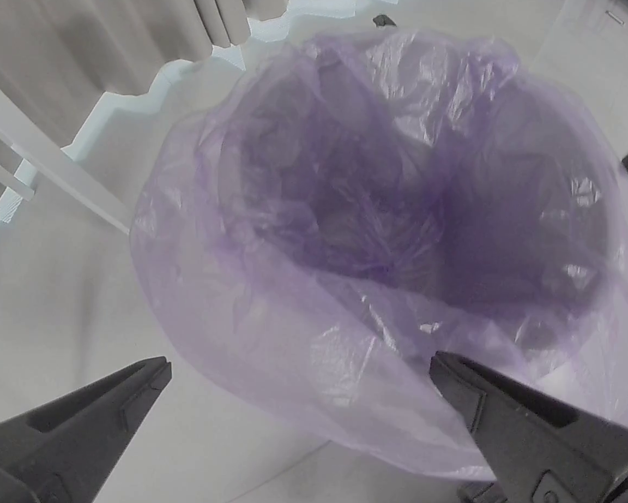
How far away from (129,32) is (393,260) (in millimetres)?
593

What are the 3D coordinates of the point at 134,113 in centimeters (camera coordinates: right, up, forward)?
(-37.7, 28.7, 48.0)

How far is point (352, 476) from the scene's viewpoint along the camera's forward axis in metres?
0.275

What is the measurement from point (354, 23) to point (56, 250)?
0.804 m

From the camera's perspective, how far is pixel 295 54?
0.157 m

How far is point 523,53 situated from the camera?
0.505m

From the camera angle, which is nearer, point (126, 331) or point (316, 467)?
point (316, 467)

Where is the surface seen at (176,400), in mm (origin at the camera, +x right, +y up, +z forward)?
(-166, -189, 307)

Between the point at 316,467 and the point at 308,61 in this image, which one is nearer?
the point at 308,61

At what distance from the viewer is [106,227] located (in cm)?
39.0

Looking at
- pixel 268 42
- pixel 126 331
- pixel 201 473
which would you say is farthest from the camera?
pixel 268 42

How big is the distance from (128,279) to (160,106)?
36.2 centimetres

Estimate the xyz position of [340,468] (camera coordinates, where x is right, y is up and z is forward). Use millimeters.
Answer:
(33, -246, 278)

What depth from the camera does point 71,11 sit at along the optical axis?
0.261 metres

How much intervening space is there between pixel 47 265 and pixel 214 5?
0.573 metres

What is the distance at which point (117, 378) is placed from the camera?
0.228ft

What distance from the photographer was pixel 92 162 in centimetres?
44.1

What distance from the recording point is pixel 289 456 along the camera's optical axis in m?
0.284

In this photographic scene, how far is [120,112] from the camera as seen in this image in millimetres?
485

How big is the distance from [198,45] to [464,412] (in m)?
0.647

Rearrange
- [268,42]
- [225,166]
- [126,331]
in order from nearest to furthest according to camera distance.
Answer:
1. [225,166]
2. [126,331]
3. [268,42]

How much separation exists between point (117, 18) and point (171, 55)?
15.2 centimetres

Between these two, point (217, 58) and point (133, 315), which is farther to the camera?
point (217, 58)
